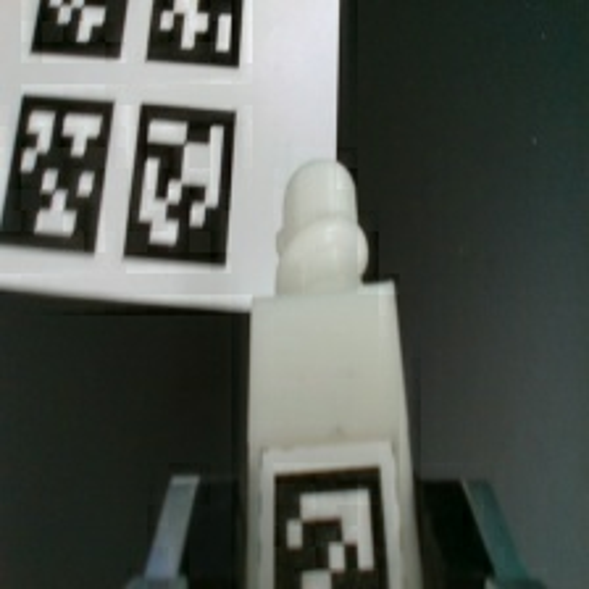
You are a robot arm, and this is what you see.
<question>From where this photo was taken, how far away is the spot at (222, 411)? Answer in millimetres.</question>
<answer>I'd estimate 176 millimetres.</answer>
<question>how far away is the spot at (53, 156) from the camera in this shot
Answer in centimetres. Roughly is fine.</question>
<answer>About 20 centimetres from the camera.</answer>
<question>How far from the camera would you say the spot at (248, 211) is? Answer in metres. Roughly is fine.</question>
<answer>It's about 0.19 metres away.</answer>
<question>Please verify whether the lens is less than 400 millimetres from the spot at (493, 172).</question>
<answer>yes</answer>
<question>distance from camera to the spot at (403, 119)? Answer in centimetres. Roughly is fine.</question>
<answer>That's 20 centimetres.</answer>
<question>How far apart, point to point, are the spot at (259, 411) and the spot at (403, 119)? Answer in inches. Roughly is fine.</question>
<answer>The distance is about 6 inches.</answer>
